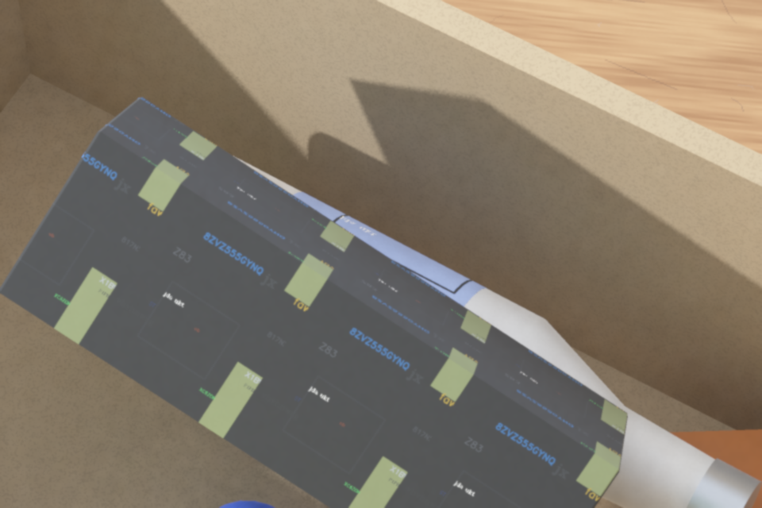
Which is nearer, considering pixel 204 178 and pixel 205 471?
pixel 204 178

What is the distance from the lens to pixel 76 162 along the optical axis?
1.243 metres

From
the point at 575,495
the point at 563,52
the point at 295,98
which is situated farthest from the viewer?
the point at 563,52

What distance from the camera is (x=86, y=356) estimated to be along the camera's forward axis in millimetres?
1201

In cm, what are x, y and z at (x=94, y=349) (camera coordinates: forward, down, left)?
(102.8, 3.1, 9.2)

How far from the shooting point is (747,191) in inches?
41.38

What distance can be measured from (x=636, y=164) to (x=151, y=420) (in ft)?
0.736

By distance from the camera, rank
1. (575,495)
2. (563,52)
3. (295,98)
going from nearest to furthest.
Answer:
(575,495)
(295,98)
(563,52)

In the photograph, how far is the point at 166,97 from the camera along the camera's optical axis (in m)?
1.218

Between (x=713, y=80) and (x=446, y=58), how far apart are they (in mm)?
211

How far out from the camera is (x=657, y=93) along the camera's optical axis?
1263mm

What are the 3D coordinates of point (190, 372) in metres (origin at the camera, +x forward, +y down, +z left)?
(1.026, 0.038, 0.061)

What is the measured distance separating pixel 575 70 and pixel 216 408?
0.544 ft

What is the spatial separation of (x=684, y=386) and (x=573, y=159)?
12.8 centimetres

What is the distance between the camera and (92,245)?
102.1cm

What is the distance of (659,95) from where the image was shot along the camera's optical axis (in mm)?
1263

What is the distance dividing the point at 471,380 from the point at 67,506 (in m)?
0.217

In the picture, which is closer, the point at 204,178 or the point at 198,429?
the point at 204,178

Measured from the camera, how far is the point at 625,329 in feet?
3.838

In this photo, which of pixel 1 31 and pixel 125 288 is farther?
pixel 1 31

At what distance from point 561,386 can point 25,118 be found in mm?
290

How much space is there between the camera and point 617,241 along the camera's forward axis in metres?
1.122

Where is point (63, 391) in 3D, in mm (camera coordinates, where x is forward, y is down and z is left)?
(1193, 51, 118)
